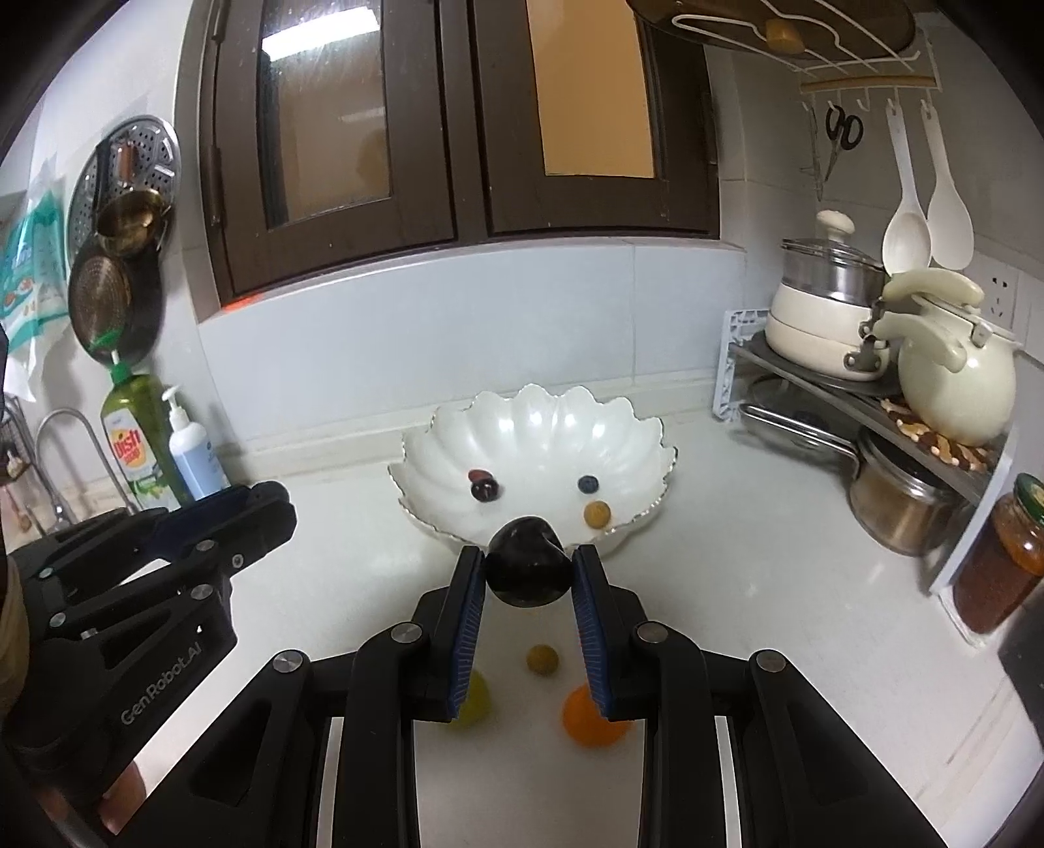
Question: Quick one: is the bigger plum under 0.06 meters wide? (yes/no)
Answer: yes

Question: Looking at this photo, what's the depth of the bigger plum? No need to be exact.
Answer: Maybe 0.11 meters.

